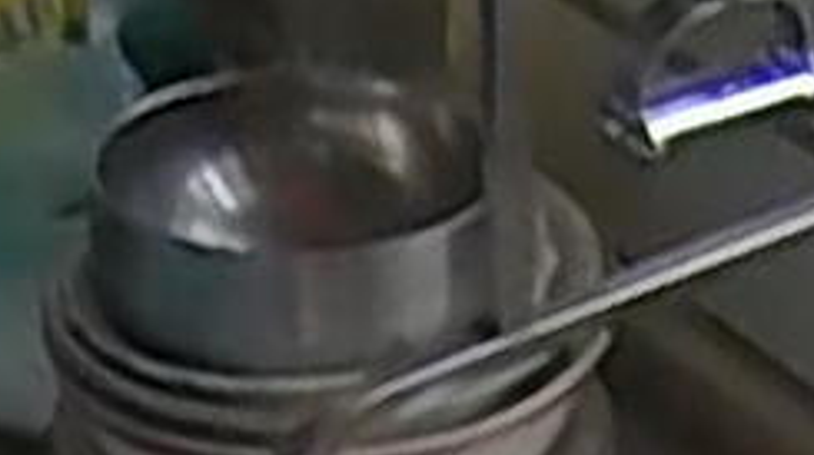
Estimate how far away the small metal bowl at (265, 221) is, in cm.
78.3
